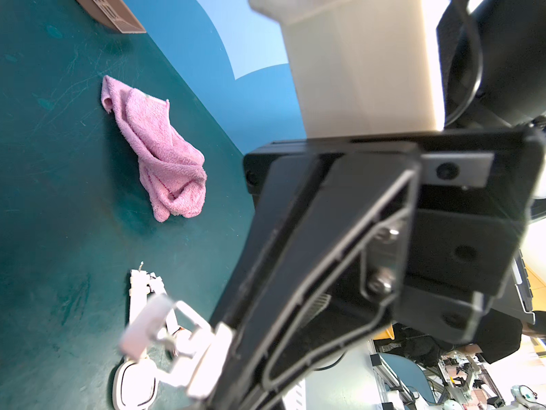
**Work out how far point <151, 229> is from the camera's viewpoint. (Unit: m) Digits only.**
0.245

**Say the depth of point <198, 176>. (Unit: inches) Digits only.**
9.9

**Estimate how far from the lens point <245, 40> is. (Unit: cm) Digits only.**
49.8

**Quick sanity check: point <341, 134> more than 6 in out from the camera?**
No

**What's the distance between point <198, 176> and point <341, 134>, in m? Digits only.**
0.189

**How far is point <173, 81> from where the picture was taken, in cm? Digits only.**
44.7

